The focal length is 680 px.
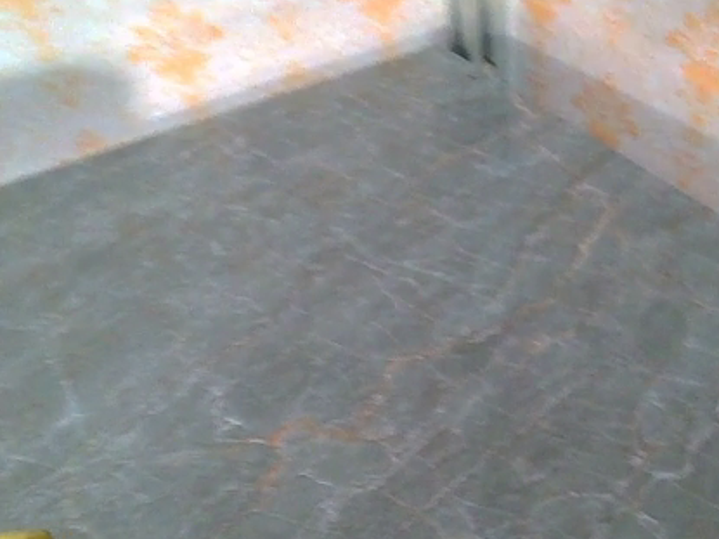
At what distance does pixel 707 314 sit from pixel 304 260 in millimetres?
166

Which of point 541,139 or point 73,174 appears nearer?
point 541,139

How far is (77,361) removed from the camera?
276 millimetres

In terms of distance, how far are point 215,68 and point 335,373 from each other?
0.282 m

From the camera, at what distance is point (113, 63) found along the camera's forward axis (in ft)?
1.414

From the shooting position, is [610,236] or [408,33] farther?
[408,33]

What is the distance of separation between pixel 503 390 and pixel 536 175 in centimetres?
13.9

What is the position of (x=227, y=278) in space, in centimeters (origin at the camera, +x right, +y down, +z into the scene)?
(-5.8, 0.4, 30.3)

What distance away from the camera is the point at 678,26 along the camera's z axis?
1.145ft

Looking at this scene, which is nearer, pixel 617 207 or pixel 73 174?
pixel 617 207

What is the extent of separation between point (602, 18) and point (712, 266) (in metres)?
0.202

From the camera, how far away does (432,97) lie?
1.349 ft

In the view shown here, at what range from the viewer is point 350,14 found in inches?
18.72

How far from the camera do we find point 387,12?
0.485 m

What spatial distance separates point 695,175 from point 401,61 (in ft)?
0.662

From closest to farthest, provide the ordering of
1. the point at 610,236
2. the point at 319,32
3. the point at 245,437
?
the point at 245,437, the point at 610,236, the point at 319,32

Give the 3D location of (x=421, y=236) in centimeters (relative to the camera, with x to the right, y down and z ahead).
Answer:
(2.8, -1.4, 30.5)

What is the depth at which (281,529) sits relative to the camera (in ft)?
0.662

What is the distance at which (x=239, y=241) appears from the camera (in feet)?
1.062

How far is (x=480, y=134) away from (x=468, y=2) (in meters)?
0.158

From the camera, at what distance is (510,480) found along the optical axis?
20.2 centimetres

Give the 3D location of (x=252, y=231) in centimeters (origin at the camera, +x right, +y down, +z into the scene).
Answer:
(-5.1, -1.8, 32.9)

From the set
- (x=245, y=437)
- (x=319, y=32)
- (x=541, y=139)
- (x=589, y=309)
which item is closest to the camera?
(x=245, y=437)
